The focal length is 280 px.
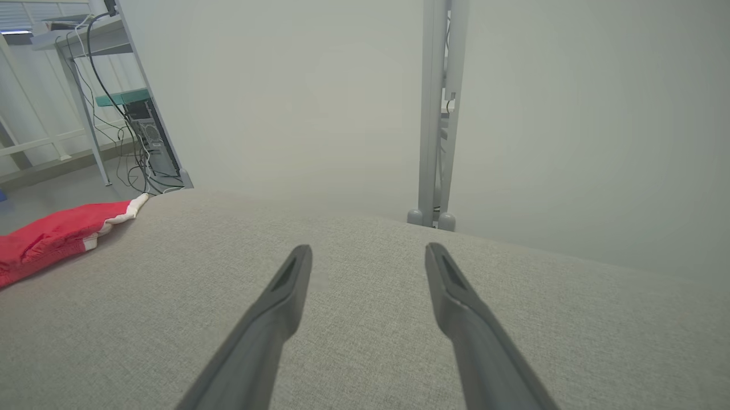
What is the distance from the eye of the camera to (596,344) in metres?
0.217

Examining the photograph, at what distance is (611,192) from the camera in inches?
19.13

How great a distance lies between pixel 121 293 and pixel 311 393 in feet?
0.827

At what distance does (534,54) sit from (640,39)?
0.456 ft

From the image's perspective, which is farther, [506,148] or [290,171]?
[290,171]

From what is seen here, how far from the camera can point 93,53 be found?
3.506 feet

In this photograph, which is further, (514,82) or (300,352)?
(514,82)

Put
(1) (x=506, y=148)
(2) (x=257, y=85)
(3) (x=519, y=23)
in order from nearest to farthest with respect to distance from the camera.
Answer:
(3) (x=519, y=23) < (1) (x=506, y=148) < (2) (x=257, y=85)

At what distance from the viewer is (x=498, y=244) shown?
359 mm

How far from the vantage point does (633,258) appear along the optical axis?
20.36 inches

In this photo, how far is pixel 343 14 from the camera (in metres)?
0.548

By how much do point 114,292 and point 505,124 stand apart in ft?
2.089

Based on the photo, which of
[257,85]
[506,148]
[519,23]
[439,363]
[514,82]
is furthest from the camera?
[257,85]

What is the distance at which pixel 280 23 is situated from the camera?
2.026 ft

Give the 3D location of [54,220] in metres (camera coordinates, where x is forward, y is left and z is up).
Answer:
(0.394, 0.459, 0.011)

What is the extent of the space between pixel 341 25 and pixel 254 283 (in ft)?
1.781

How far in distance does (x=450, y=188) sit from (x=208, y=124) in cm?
80.0

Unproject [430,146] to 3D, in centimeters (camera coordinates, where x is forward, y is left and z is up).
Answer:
(60.8, -14.2, 17.7)

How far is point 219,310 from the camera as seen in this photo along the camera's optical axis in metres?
0.266

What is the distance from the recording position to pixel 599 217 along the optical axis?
51.6cm

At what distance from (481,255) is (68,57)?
1.866 metres

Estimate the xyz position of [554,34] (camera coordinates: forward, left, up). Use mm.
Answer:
(423, -294, 302)

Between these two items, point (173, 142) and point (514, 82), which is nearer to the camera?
point (514, 82)
